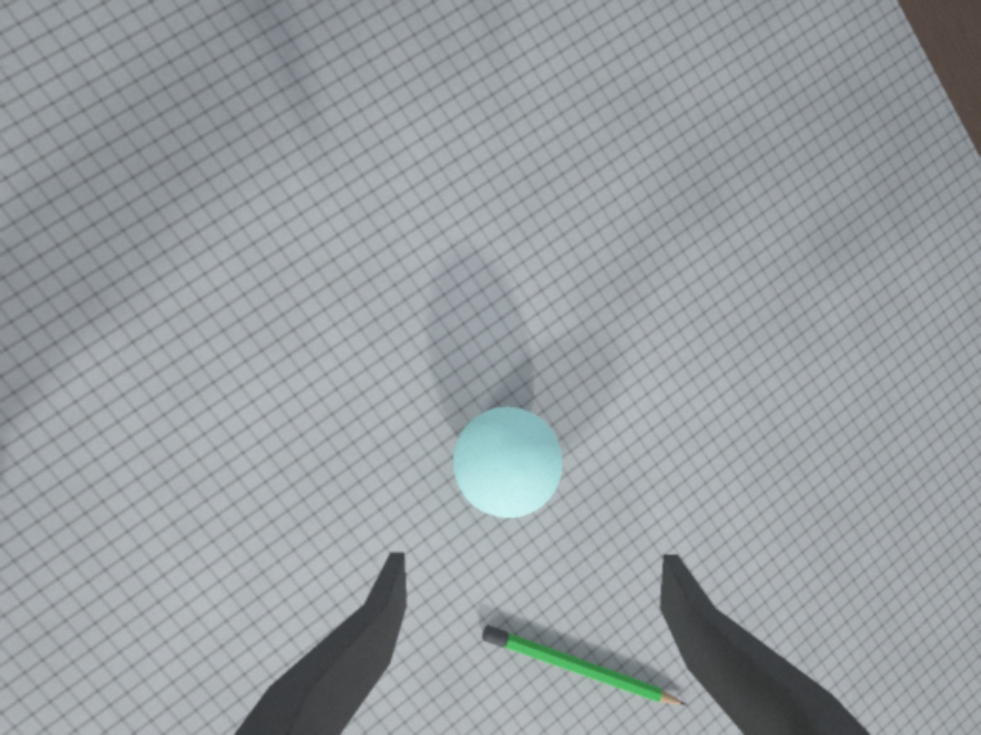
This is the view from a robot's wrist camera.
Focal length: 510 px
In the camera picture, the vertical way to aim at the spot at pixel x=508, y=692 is down.
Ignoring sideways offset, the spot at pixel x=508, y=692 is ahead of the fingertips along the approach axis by 9.0 cm.
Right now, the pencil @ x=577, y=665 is 15.4 cm from the gripper tips.
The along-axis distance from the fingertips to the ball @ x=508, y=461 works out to 6.2 cm.
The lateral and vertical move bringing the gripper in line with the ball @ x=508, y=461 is 0.9 cm to the left and 2.0 cm up.
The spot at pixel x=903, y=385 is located 31.1 cm from the end effector's fingertips.
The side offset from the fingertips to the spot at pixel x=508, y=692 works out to 0.7 cm to the left.
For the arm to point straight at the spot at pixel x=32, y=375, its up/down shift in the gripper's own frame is 5.6 cm up.
